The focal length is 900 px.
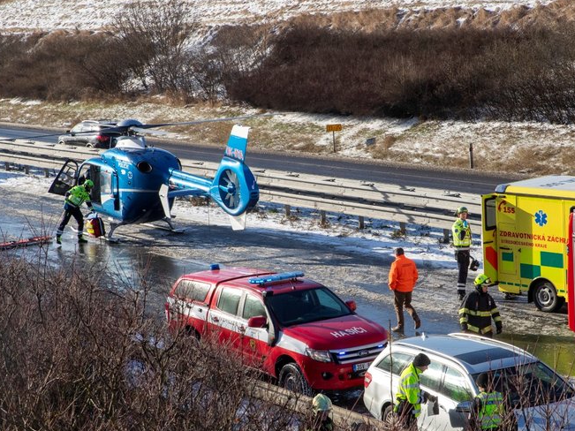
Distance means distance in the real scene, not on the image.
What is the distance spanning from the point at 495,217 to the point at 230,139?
24.3 feet

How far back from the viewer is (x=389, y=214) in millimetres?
22612

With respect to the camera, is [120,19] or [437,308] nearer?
[437,308]

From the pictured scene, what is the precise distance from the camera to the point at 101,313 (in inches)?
366

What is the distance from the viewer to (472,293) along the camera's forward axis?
13251mm

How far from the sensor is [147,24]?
65717 millimetres

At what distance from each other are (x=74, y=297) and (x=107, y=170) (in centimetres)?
1515

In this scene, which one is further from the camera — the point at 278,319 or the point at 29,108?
the point at 29,108

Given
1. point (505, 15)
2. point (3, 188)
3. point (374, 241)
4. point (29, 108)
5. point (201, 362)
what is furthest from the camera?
point (29, 108)

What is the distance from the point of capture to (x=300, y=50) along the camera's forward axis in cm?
5639

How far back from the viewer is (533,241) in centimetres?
1619

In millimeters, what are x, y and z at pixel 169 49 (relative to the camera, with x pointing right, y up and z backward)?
(-8349, 11714, -64250)

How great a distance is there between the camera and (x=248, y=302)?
42.8 feet

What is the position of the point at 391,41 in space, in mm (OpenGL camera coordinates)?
(6001, 9992, -51552)

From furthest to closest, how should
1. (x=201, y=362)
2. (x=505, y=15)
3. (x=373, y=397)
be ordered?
1. (x=505, y=15)
2. (x=373, y=397)
3. (x=201, y=362)

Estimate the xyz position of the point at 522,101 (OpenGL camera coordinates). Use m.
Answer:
(10.74, 5.24, -40.62)

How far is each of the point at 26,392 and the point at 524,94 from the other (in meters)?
35.5

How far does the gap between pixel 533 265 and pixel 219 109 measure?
41055mm

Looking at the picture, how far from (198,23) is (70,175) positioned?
151ft

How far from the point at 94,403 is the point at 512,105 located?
1421 inches

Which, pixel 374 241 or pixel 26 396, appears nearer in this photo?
pixel 26 396

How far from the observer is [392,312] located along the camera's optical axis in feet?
53.5

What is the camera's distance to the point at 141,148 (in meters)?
24.3
